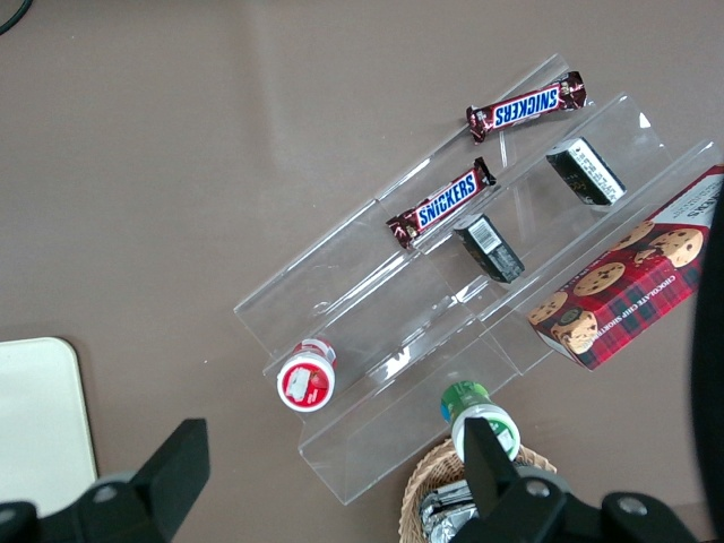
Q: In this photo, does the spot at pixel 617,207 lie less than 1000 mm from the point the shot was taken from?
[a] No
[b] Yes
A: b
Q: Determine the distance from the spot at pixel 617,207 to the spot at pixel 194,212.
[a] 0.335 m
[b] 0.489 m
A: b
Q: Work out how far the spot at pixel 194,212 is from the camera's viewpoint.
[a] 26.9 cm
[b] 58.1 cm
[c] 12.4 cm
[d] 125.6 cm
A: b
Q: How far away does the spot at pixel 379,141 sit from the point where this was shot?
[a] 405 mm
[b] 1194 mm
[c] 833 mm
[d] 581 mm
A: d
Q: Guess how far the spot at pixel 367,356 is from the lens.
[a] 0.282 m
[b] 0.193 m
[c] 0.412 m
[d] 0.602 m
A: d
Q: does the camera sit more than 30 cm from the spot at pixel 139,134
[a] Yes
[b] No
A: a
